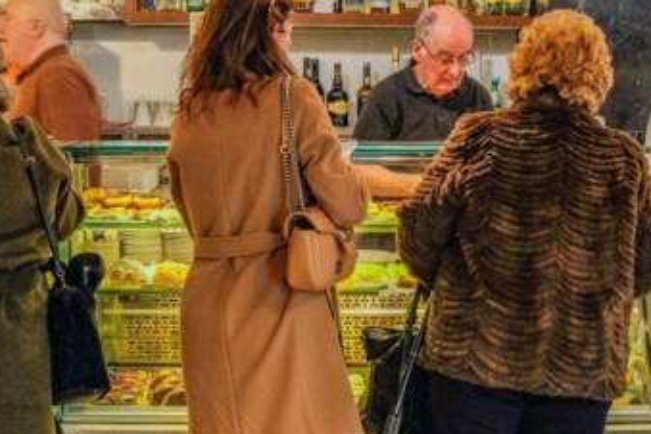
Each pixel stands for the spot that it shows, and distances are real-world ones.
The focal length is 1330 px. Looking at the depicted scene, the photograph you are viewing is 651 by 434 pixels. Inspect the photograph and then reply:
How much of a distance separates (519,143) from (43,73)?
2034mm

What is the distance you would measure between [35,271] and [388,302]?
3.59 feet

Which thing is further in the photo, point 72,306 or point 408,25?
point 408,25

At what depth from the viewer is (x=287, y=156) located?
316cm

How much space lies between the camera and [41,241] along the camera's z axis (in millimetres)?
3180

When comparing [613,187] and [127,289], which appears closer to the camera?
[613,187]

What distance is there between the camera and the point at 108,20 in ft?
22.2

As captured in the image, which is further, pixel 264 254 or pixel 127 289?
pixel 127 289

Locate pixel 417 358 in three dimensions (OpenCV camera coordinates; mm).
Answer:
(230, 352, 3335)

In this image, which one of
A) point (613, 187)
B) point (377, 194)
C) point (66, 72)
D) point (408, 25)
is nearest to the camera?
point (613, 187)

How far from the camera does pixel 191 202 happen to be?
10.6 feet

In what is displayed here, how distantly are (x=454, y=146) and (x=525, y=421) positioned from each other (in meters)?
0.68

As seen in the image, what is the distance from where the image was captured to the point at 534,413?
10.3 feet

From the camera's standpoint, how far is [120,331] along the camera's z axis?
389 cm

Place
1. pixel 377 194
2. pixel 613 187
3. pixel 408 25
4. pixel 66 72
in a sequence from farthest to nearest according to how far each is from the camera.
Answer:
1. pixel 408 25
2. pixel 66 72
3. pixel 377 194
4. pixel 613 187

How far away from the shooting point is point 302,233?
3117mm

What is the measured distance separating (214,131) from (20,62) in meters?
1.67

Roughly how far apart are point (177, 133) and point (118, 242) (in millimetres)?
756

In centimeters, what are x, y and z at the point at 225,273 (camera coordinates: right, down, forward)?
(-24, 14, 322)

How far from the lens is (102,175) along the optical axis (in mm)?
3965

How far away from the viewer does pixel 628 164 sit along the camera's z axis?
3045 millimetres

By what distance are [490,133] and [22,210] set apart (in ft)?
3.64

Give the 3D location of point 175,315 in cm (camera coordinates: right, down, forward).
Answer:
(-44, 29, 387)
